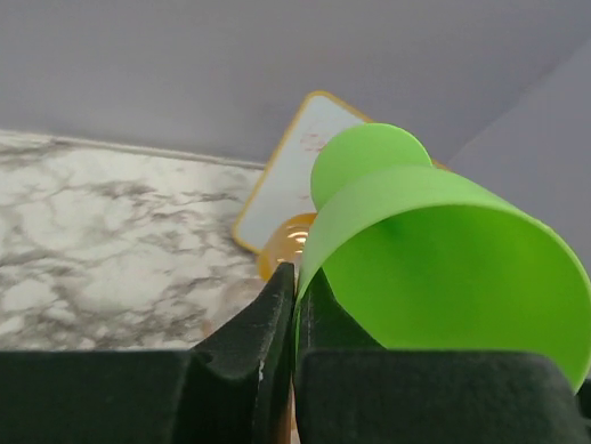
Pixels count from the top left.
Tell me whether the spot at (153, 103) is closer to the camera than the spot at (474, 340).
A) Yes
B) No
B
Depth estimate for the spot at (81, 143), please.
A) 140.1 cm
B) 72.7 cm
B
Between the spot at (232, 214) and the spot at (197, 42), which is further from where the shot was taken?
A) the spot at (232, 214)
B) the spot at (197, 42)
A
How far is the spot at (204, 308) from where the picture was taken?
A) 41.4 cm
B) 67.4 cm
B
Find the distance between the spot at (474, 340) and the spot at (197, 42).
A) 58.9 cm
B) 28.2 cm
C) 123.3 cm
D) 258.0 cm
A
